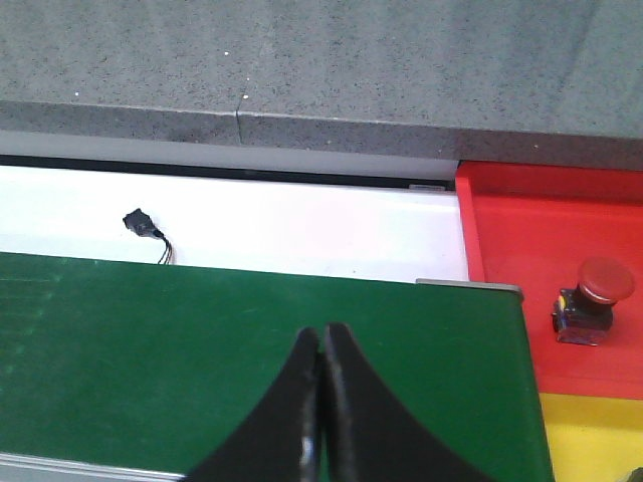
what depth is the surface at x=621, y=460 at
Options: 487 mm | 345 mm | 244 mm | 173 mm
345 mm
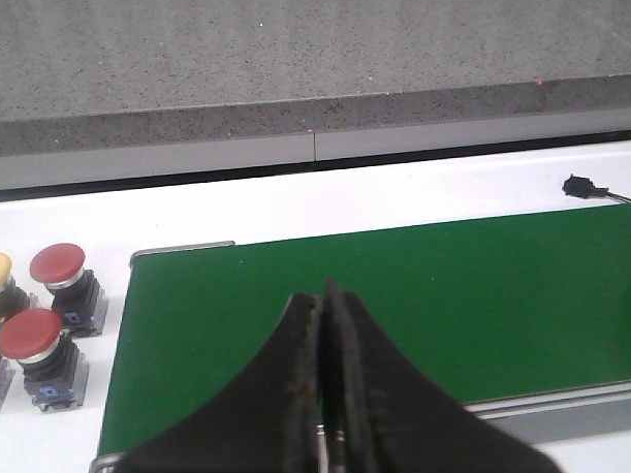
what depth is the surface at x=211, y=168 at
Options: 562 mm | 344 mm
562 mm
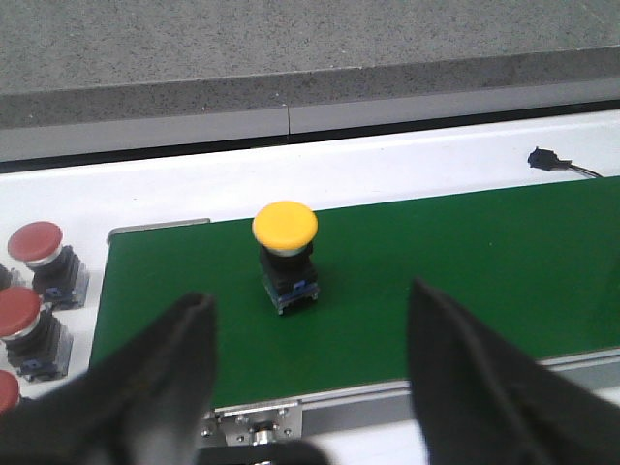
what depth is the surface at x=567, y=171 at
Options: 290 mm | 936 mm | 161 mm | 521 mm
521 mm
